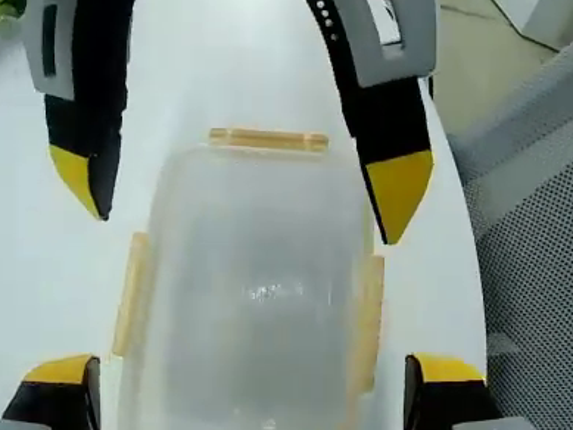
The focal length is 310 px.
What's the depth to pixel (323, 202)? Use a full sentence.
Answer:
From the lens, pixel (323, 202) is about 21.9 cm away.
What's the depth to pixel (488, 83)? Use a full sentence.
Answer:
From the lens, pixel (488, 83) is about 135.3 cm away.
What's the depth to pixel (186, 396)? Use a full sentence.
Answer:
From the lens, pixel (186, 396) is about 17.3 cm away.
What's the depth to pixel (491, 55)? Use a full sentence.
Answer:
From the lens, pixel (491, 55) is about 144.0 cm away.
What's the depth to pixel (311, 340)? Use a full sentence.
Answer:
From the lens, pixel (311, 340) is about 18.7 cm away.
